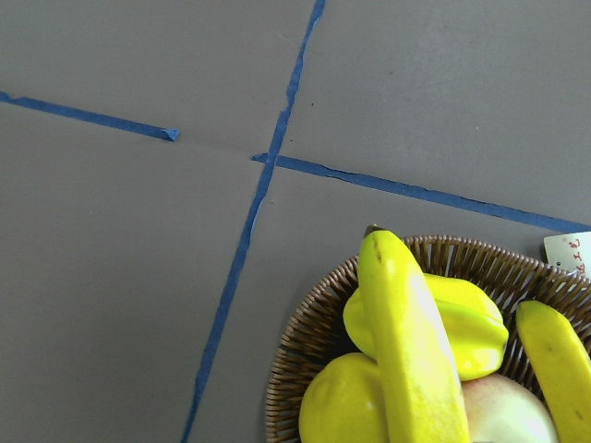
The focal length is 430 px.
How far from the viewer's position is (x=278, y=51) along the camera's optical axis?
0.39 m

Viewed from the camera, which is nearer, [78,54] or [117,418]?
[117,418]

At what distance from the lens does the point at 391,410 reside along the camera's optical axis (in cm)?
21.8

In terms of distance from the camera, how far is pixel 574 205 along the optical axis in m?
0.34

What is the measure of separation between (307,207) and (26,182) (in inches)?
10.35

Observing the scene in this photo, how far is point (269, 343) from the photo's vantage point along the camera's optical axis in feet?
1.12

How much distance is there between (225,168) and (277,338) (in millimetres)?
151

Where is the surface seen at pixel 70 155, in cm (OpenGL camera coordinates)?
(-20.9, 6.0, -39.5)

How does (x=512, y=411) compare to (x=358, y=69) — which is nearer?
(x=512, y=411)

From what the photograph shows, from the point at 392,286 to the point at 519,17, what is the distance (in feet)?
0.98

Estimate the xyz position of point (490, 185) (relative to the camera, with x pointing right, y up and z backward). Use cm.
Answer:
(15.8, 2.8, -34.7)

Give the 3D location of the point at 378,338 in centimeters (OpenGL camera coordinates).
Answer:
(4.4, -6.4, -23.0)

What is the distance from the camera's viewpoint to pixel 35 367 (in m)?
0.36

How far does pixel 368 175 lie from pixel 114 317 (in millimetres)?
245

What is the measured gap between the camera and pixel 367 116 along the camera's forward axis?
0.37 m

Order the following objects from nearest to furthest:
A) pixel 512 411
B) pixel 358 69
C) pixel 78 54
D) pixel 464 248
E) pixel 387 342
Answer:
pixel 387 342, pixel 512 411, pixel 464 248, pixel 358 69, pixel 78 54

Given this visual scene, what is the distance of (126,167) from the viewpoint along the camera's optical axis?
0.39 metres

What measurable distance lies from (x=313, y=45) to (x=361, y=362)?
10.97 inches

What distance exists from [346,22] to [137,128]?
21.6cm

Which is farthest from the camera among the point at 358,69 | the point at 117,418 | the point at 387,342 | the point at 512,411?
the point at 358,69

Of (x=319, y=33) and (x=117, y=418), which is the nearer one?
(x=117, y=418)

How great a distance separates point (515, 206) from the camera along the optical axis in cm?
34.2

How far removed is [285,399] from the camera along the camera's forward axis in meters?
0.29
